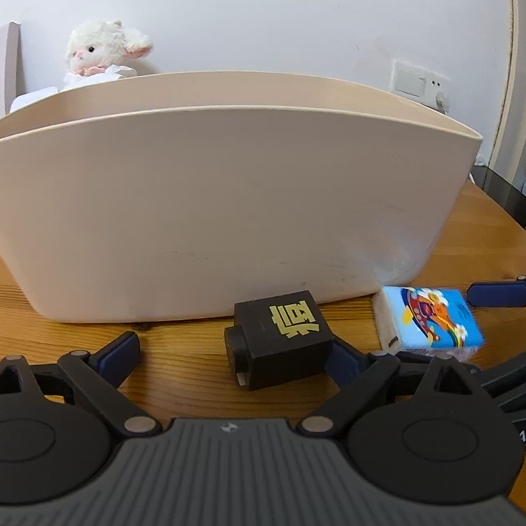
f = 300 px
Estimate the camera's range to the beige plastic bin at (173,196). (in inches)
4.0 in
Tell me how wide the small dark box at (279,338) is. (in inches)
1.8 in
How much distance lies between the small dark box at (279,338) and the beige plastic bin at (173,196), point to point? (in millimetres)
72 mm
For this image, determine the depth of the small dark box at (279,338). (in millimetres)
124 mm
